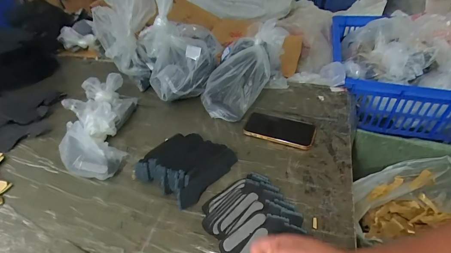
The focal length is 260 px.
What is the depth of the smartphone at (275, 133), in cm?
56.8
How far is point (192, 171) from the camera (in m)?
0.483
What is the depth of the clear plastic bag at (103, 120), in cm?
57.7
